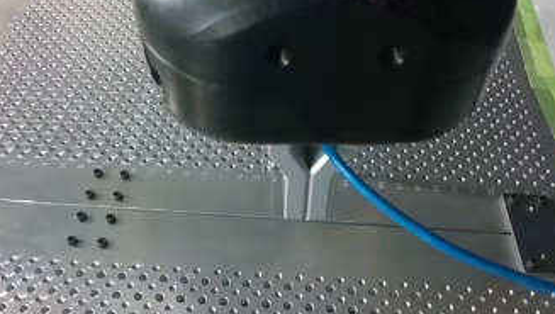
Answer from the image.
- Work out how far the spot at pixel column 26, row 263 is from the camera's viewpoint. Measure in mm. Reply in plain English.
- The camera is 493 millimetres from the spot at pixel column 26, row 263.
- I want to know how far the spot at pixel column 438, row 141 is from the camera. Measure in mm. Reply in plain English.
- Somewhere near 627 millimetres.
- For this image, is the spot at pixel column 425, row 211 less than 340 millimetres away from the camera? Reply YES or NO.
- NO
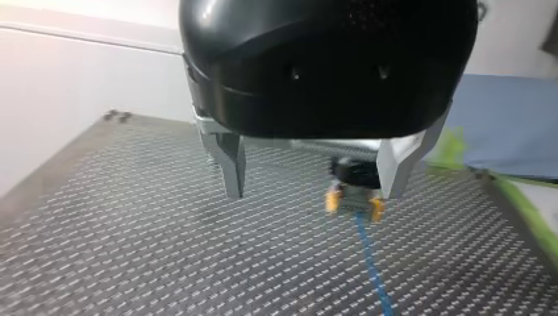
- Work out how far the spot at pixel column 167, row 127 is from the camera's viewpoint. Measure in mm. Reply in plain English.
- The camera is 828 millimetres from the spot at pixel column 167, row 127.
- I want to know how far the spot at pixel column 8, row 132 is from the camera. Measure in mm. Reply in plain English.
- Somewhere near 1420 millimetres.
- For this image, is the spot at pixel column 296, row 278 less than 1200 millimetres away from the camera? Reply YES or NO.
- YES
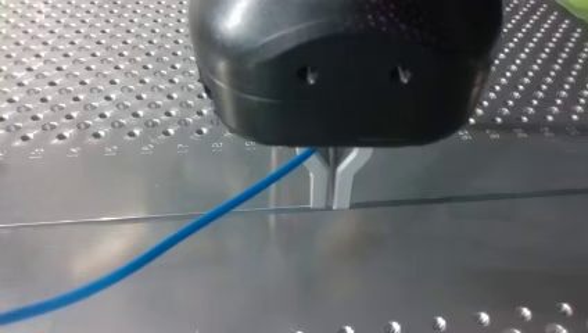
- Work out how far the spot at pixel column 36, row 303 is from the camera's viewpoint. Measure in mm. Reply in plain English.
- The camera is 173 millimetres from the spot at pixel column 36, row 303.
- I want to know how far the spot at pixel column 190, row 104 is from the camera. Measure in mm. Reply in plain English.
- Somewhere near 284 millimetres.
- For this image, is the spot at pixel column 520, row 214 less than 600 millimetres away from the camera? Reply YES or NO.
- YES
